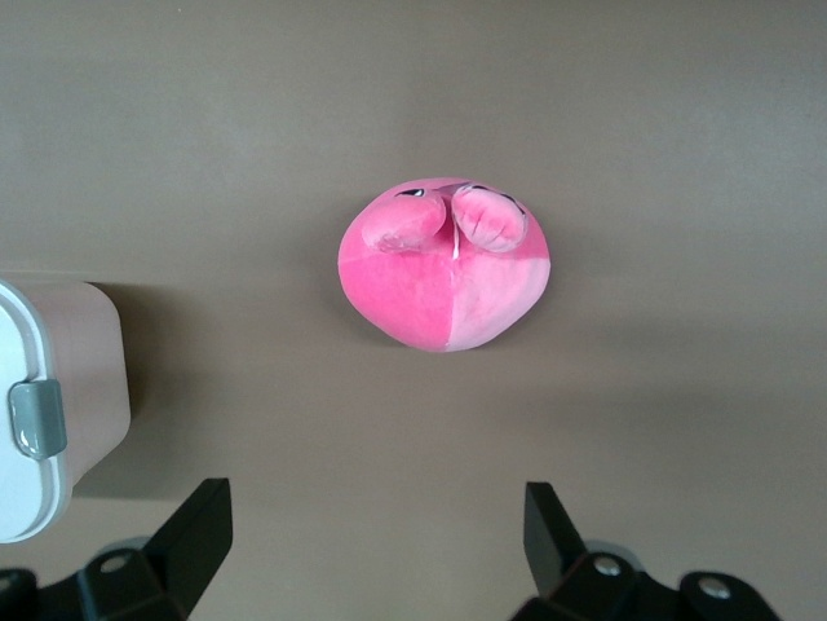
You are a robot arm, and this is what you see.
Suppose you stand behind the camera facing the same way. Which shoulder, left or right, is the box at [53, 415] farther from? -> right
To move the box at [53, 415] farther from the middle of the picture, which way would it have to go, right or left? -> left
